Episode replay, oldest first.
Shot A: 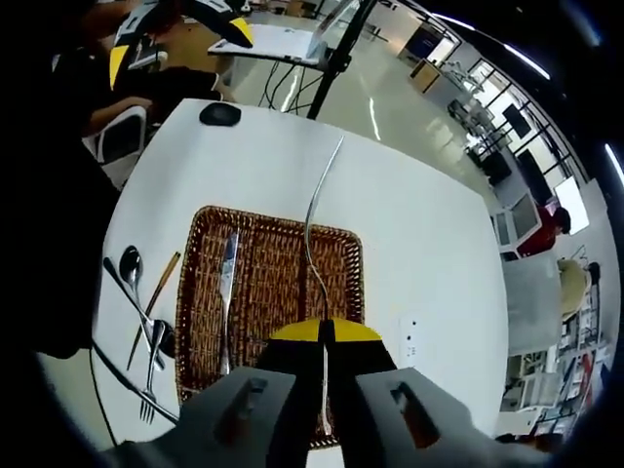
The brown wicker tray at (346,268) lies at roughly 13.7 inches from the camera.
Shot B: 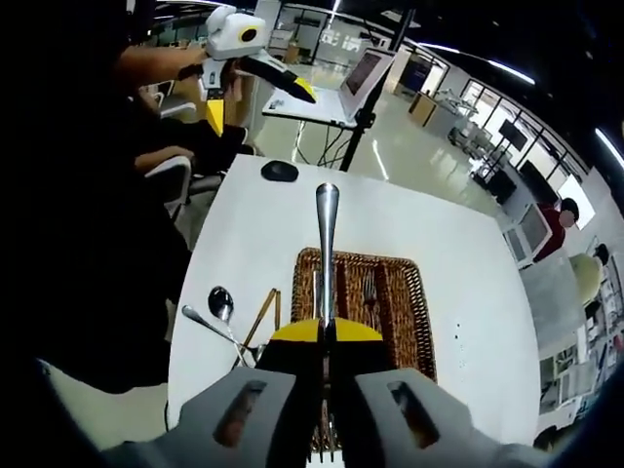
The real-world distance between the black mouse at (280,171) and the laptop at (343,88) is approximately 17.4 inches.
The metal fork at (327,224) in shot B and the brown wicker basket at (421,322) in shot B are 13.3 inches apart.
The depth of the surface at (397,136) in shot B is 129.6 inches.
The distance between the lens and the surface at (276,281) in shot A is 11.8 inches.
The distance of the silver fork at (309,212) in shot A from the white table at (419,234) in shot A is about 10.9 inches.
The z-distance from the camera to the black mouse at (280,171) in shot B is 20.4 inches.
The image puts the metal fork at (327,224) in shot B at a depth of 5.7 inches.
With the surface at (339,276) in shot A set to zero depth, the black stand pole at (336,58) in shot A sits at 4.6 inches.
